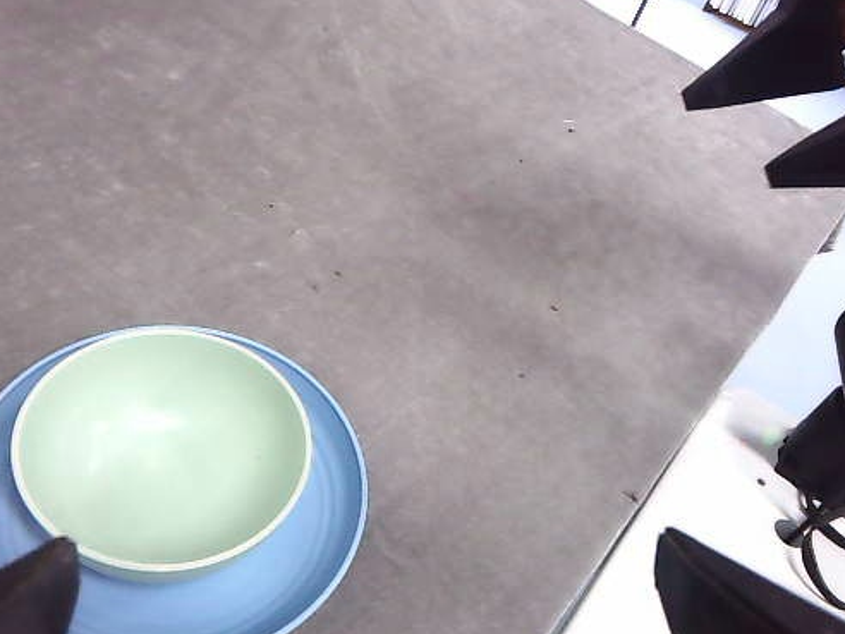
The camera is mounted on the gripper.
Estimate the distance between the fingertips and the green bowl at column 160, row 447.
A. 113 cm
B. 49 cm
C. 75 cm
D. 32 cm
D
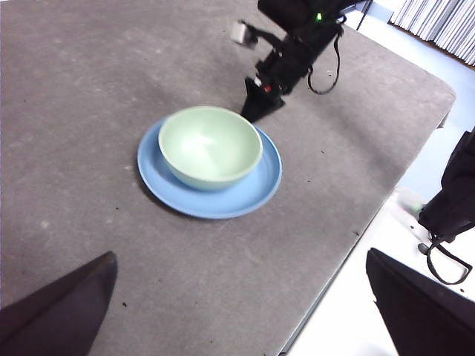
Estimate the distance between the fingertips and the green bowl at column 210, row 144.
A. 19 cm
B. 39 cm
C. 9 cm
B
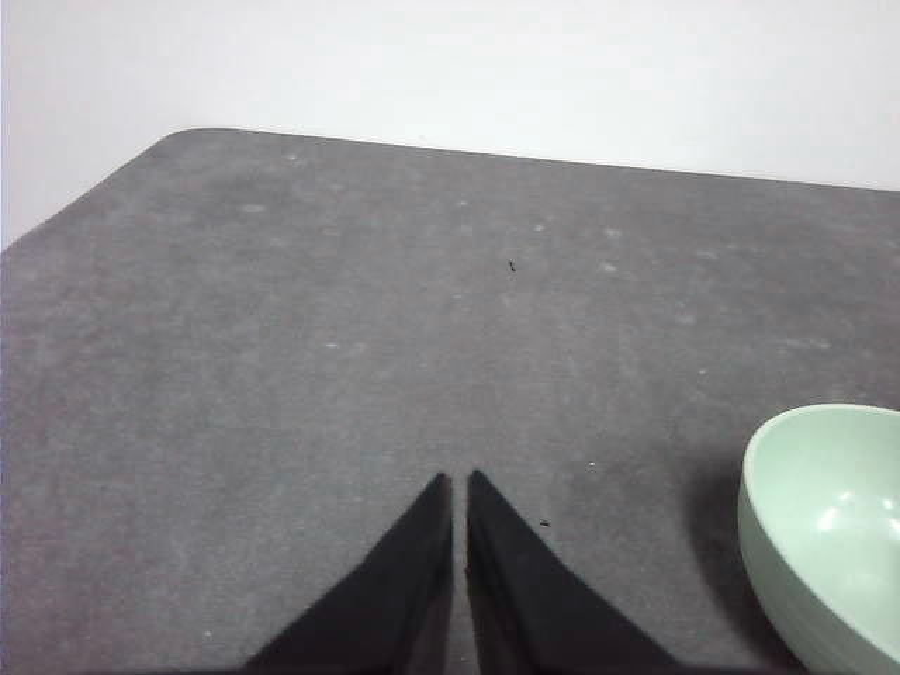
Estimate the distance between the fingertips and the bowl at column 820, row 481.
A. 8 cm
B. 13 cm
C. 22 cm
C
